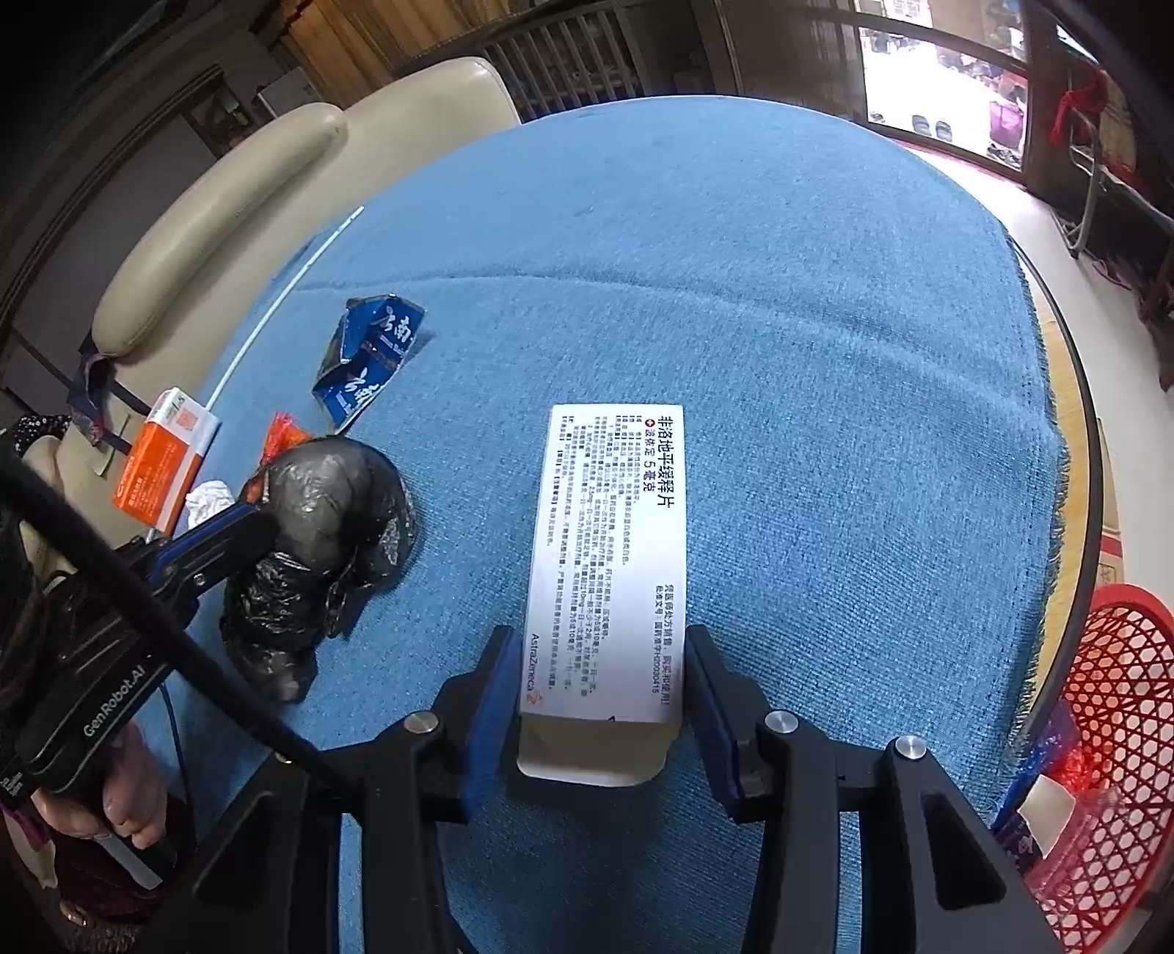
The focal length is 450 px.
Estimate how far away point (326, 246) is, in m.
0.481
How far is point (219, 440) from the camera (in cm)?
32.3
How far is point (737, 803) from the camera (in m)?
0.063
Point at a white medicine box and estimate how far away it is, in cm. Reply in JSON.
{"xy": [610, 544], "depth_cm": 12.8}
